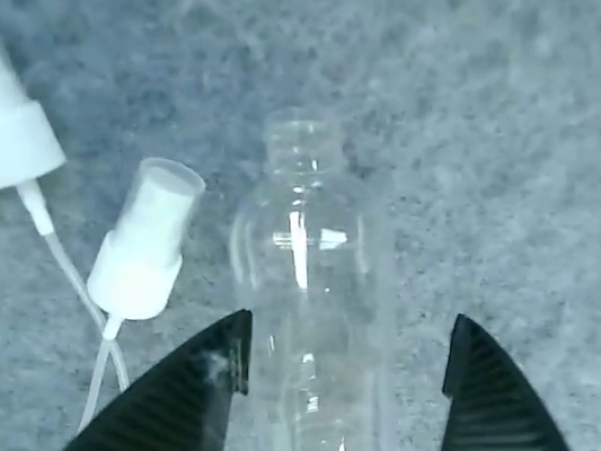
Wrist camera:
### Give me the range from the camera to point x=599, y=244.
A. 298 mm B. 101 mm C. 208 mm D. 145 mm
D.

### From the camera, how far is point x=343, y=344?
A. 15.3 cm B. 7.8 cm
A.

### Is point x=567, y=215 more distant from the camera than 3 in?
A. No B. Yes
B.

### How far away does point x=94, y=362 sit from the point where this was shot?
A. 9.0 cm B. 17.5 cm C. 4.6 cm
B.

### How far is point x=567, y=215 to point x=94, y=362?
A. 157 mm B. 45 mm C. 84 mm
A.

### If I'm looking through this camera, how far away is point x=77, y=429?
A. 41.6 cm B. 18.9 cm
B.

